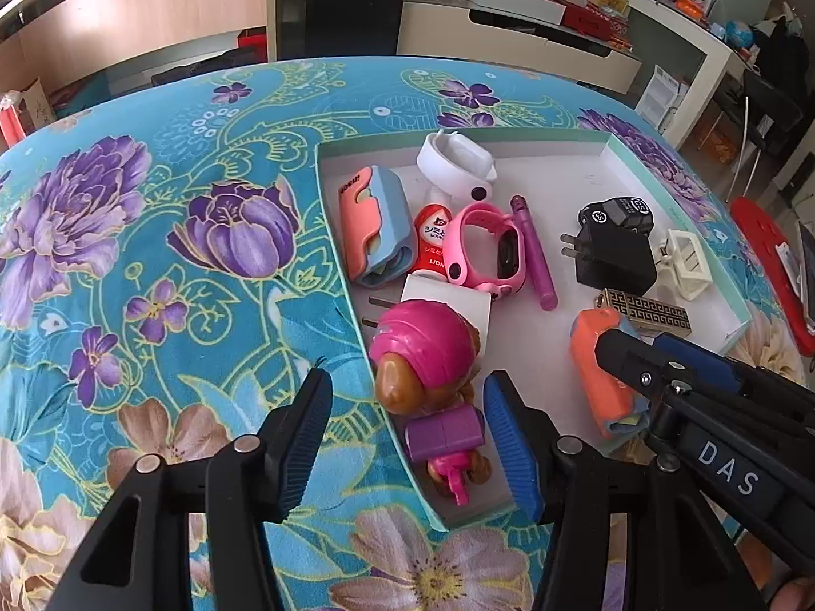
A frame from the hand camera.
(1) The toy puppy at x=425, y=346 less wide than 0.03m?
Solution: No.
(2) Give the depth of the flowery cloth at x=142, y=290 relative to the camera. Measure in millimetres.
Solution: It's about 169mm away.
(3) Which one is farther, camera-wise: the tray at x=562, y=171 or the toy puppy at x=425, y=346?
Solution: The tray is further.
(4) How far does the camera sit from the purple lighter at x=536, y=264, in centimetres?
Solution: 19.4cm.
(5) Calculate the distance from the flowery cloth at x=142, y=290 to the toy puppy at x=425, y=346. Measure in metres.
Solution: I'd say 0.173m.
